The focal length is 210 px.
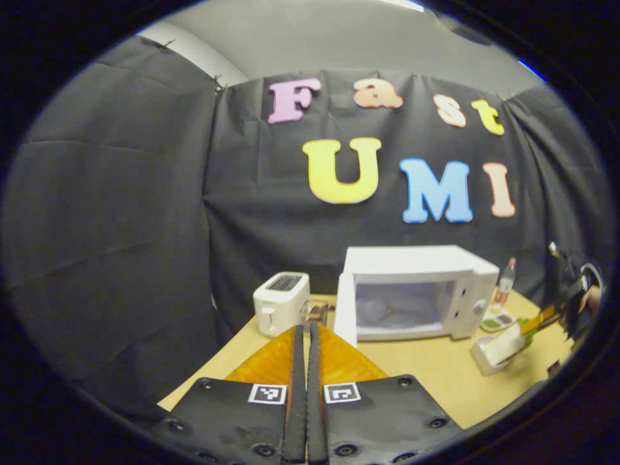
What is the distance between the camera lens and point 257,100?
864 mm

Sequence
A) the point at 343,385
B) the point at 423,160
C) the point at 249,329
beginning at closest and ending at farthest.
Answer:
the point at 343,385 → the point at 249,329 → the point at 423,160

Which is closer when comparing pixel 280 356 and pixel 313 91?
pixel 280 356

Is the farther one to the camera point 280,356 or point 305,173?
point 305,173

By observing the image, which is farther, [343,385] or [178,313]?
[178,313]

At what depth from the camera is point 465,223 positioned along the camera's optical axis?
0.77m

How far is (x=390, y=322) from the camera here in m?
0.57

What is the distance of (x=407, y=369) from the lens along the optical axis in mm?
373

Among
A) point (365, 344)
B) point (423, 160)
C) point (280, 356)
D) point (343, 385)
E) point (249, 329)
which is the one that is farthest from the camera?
point (423, 160)

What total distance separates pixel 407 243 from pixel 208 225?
3.075ft

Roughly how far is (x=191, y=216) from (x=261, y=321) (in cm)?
58.8

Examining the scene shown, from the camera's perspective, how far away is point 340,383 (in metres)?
0.06

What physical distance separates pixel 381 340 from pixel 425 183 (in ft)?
2.43

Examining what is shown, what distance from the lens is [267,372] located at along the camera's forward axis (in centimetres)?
7.6

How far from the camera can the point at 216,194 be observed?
901mm

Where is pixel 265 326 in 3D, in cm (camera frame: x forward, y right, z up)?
(56.8, -13.5, -33.0)

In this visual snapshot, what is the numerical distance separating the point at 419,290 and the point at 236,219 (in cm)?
82.9

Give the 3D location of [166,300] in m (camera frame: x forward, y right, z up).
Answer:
(0.642, -0.574, -0.309)

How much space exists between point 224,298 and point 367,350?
2.770 feet

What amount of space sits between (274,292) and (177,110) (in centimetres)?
96.0

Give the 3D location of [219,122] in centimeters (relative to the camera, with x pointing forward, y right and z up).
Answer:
(87.3, -47.0, 66.7)

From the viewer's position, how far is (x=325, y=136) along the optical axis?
33.70 inches

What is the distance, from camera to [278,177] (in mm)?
889
